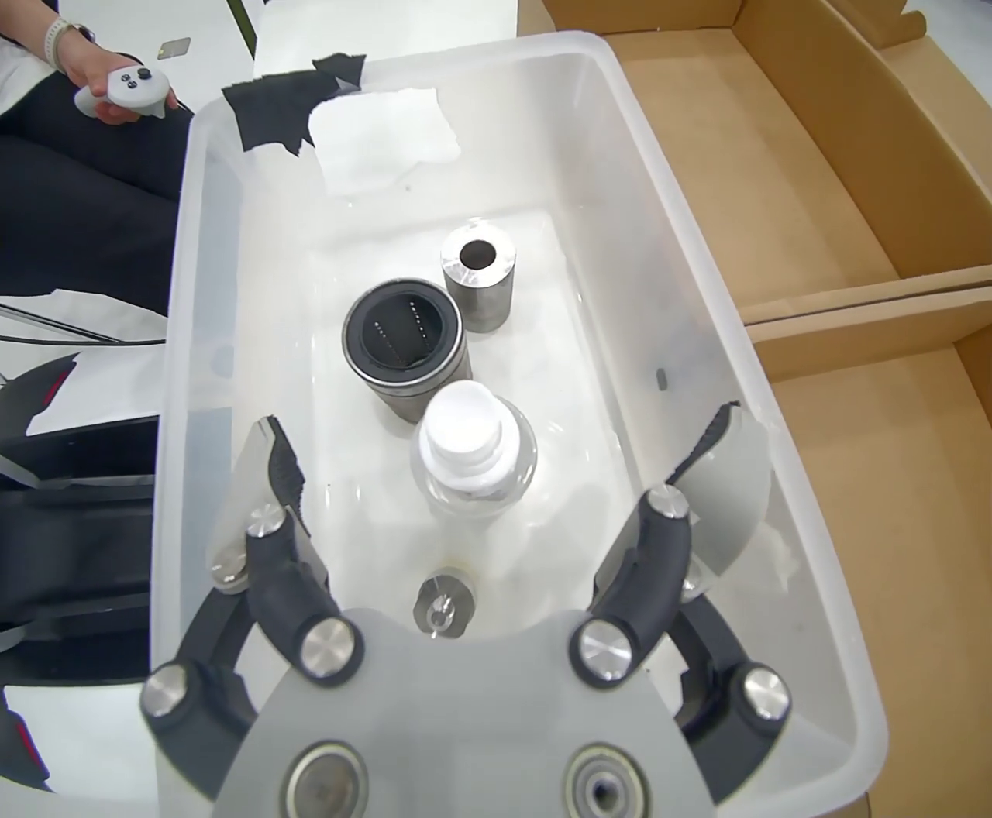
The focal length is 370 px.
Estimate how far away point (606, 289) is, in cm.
20.1
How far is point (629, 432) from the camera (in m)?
0.201
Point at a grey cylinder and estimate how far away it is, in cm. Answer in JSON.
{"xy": [404, 345], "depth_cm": 19.5}
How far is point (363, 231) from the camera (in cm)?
24.9
